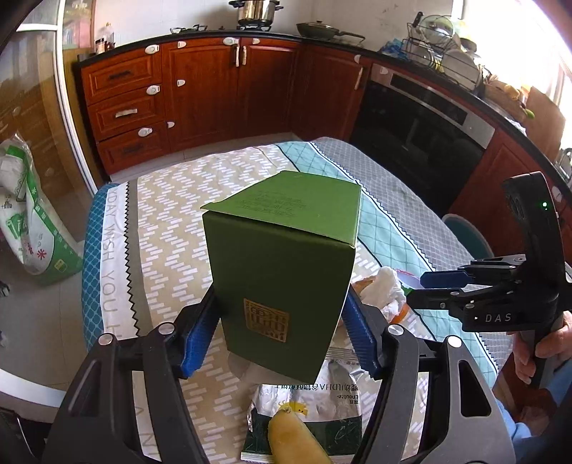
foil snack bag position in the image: (322, 393)
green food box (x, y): (286, 271)
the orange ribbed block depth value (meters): not in this picture
